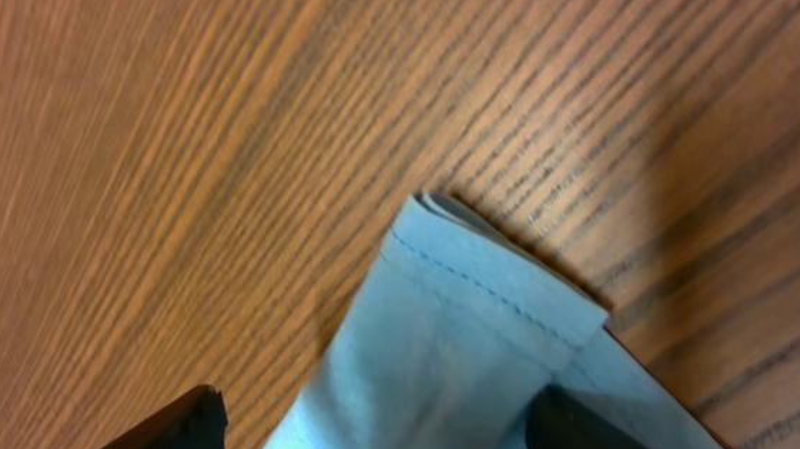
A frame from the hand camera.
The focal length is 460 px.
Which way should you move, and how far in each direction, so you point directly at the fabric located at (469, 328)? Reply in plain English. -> Roughly 20 millimeters right and 15 millimeters up.
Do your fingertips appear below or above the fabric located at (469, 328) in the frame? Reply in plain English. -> In the frame, the fingertips are below the fabric located at (469, 328).
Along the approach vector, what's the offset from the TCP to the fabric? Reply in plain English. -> Roughly 8 millimeters ahead of the tips.
